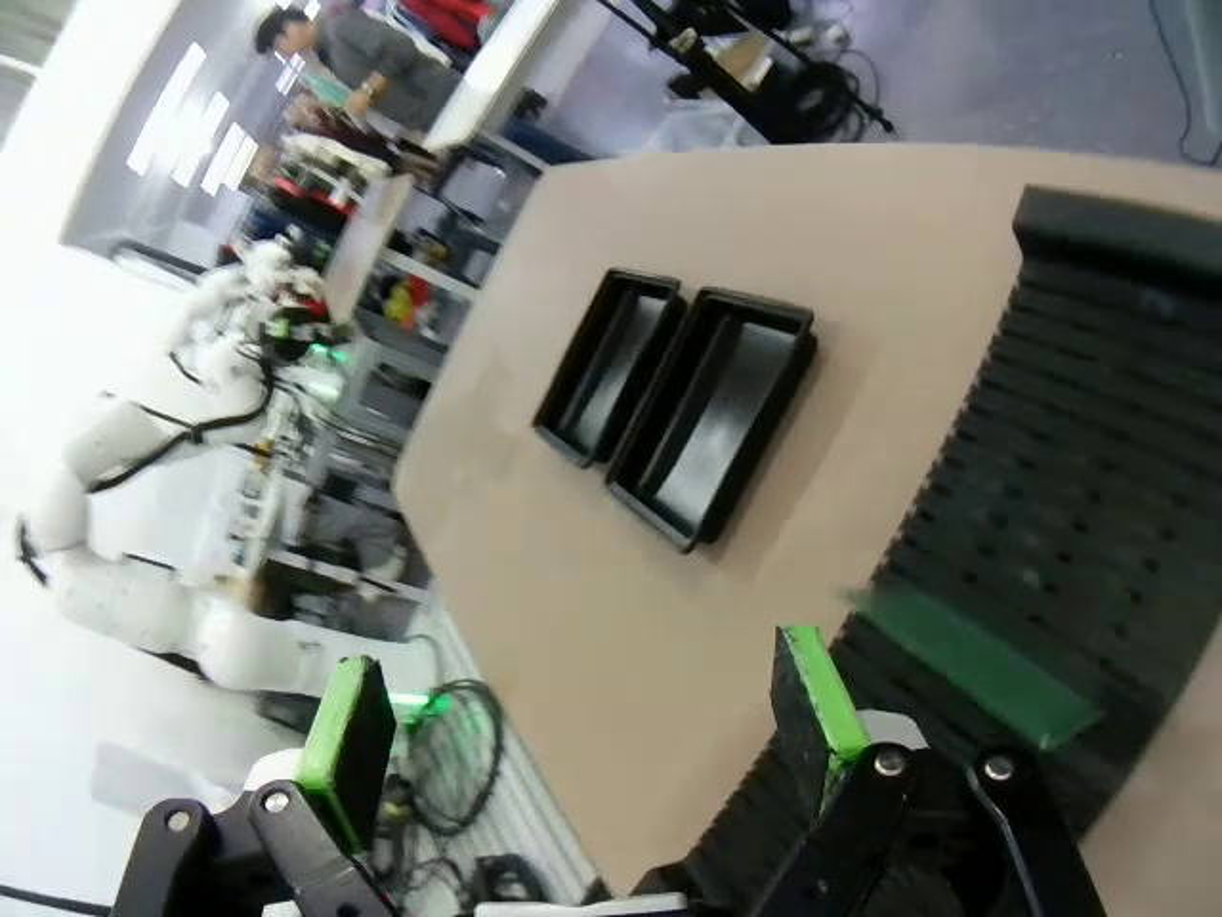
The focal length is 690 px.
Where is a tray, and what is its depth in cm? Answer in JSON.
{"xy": [739, 358], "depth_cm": 54.3}
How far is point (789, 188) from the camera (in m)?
0.561
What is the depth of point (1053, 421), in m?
0.301
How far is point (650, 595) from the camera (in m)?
0.535
